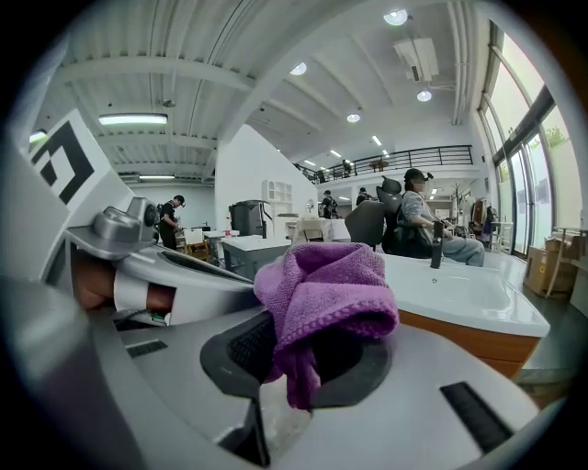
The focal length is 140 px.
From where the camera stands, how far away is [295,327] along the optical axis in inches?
2.50

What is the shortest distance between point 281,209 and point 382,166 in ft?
15.111

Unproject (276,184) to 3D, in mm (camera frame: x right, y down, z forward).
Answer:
(-629, -1637, 4096)

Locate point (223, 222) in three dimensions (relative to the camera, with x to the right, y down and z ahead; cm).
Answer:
(-156.5, -31.1, 277.7)

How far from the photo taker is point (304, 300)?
0.073 meters

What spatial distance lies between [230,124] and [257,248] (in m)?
2.459

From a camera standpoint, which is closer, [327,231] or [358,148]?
[327,231]

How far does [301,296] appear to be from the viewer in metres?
0.077

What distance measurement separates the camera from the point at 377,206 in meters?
1.120

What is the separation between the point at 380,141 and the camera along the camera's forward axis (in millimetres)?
4560

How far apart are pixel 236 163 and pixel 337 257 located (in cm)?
372.2

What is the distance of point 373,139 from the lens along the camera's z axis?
4.662 metres

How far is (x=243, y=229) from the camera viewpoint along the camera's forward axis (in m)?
2.576

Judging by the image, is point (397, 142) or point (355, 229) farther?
point (397, 142)

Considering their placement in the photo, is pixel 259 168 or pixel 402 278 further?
pixel 259 168

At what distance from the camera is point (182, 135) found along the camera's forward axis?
205.9 cm

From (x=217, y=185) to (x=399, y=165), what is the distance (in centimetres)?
622.7

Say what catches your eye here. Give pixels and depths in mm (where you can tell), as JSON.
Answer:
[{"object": "sink", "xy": [469, 294]}, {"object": "cloth", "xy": [322, 294], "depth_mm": 71}]
